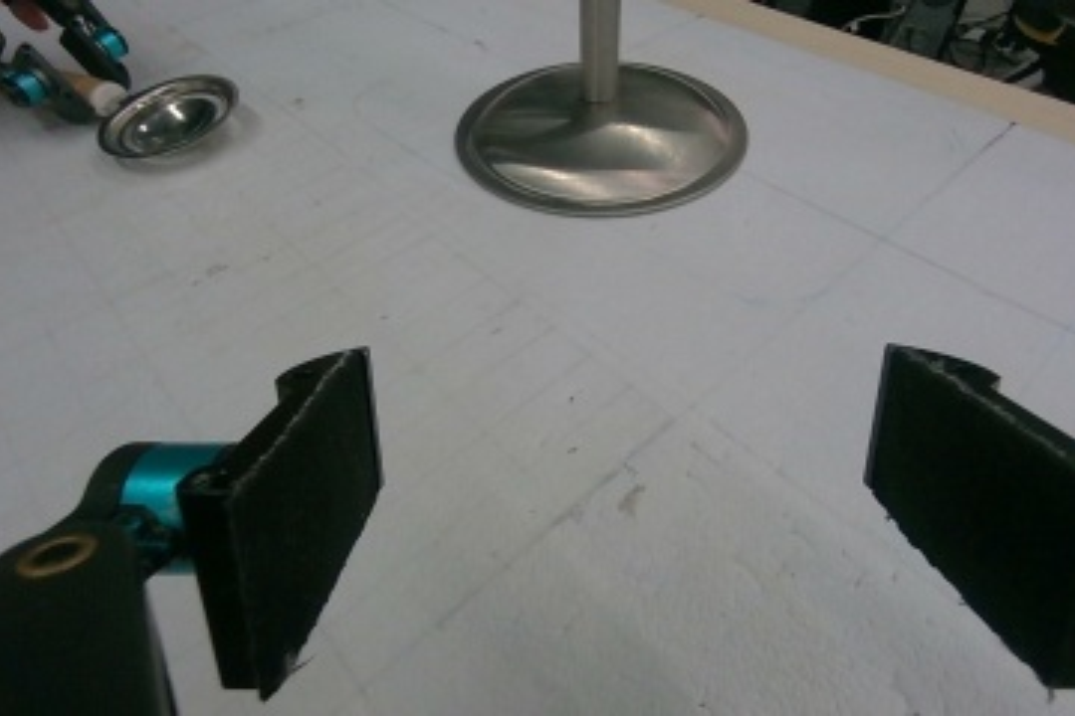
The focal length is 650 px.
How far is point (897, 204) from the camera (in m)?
0.28
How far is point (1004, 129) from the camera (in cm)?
32.0
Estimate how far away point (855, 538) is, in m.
0.18
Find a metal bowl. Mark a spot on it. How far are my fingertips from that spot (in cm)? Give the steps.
Where the fingertips would meet: pixel (606, 395), depth ≈ 11.2 cm
Metal bowl: pixel (165, 117), depth ≈ 34.4 cm
Ahead = object depth - fingertip depth = 34.4 - 11.2 = 23.2 cm
Right of the fingertips ≈ -21.6 cm
Down from the fingertips ≈ -13.5 cm
Total distance = √(ahead² + right² + down²) = √(23.2² + (-21.6)² + (-13.5)²) = 34.5 cm
